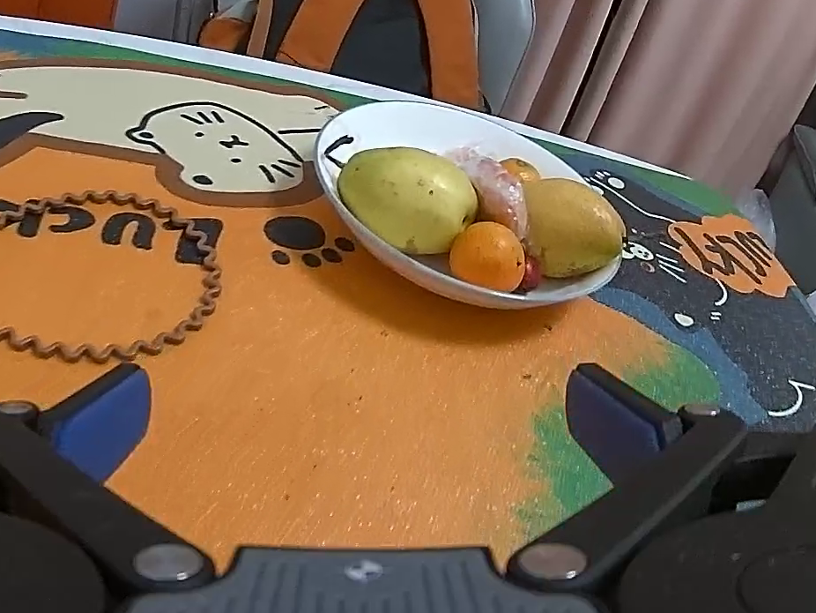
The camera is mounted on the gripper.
I'd like to know the width of the orange at <487, 252>. Answer in mm. 41 mm
What's the z-distance of the backpack at <350, 10> from the camera (mm)? 792 mm
Find the distance between the white bowl at <394, 121> and the orange at <487, 252>. Answer in mm. 159 mm
